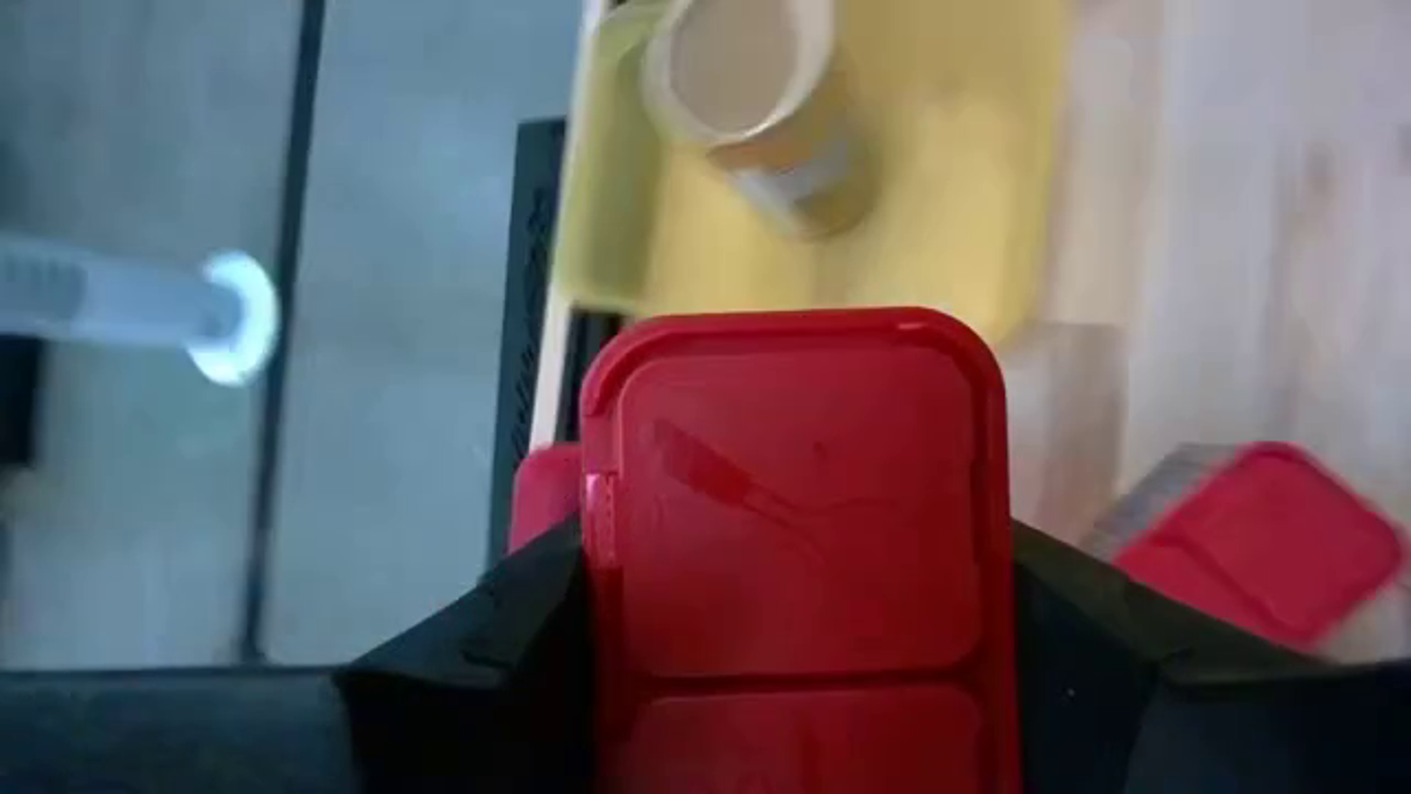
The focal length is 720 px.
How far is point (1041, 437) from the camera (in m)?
0.290
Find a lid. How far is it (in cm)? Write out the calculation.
Position in the image: (796, 495)
Opposite edges: (590, 563), (1009, 548)
Size in the image = √((1009 − 590)² + (563 − 548)²) = 419 px
Real size ≈ 4.6 cm
Depth = focal length × real size / size in the image = 720 × 4.6 / 419 = 7.9 cm
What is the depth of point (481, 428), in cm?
142.0
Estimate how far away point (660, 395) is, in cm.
8.0
